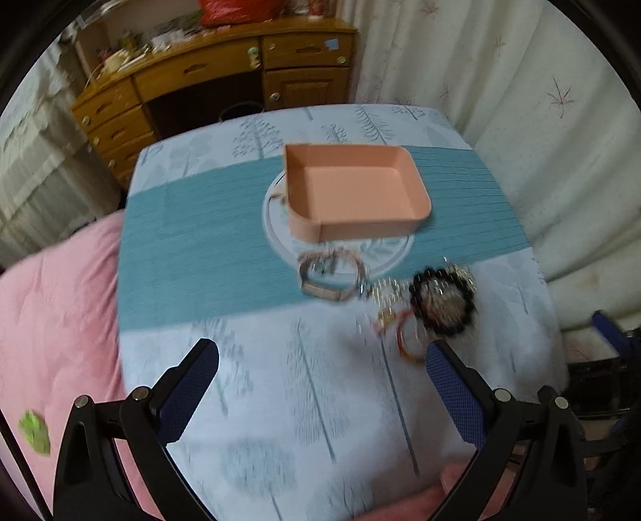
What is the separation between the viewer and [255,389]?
235 millimetres

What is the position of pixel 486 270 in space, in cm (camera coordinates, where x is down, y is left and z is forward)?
(-0.2, -24.3, 30.0)

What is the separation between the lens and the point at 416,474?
20.2 centimetres

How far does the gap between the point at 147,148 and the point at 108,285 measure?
0.985 ft

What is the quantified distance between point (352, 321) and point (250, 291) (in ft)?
0.392

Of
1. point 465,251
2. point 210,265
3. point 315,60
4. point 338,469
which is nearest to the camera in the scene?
point 338,469

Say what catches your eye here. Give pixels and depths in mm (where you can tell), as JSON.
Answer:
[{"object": "pink quilt", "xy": [51, 312]}, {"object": "black bead bracelet", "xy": [442, 305]}, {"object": "cream curtain", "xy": [540, 120]}, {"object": "red bracelet", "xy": [406, 340]}, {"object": "table", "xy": [304, 400], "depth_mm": 234}, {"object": "wooden desk", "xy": [216, 76], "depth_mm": 633}]

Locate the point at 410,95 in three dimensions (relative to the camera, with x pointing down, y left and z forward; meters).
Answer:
(-0.515, -0.266, 0.553)

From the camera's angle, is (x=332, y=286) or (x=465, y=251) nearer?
(x=332, y=286)

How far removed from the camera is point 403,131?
395mm

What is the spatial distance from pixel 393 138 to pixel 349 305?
1.025ft

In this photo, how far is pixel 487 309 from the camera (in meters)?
0.279

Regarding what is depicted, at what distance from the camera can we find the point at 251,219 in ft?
1.004

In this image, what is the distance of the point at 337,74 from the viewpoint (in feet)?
2.434

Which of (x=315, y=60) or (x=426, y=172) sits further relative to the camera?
(x=315, y=60)

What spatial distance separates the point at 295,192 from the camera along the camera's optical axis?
1.028ft

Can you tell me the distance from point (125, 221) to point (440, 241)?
47.8 centimetres

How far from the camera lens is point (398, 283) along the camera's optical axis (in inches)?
11.25
